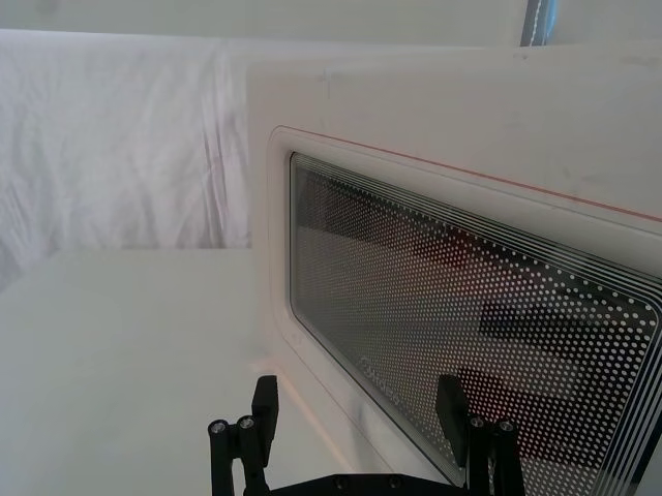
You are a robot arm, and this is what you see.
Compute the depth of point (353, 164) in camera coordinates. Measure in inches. 8.4 in
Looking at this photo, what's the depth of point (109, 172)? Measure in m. 0.639 m
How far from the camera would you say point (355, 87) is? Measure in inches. 7.9 in
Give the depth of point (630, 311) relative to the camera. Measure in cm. 12.3 cm
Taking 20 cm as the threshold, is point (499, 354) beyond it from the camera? No
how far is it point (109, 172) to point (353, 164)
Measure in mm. 565 mm
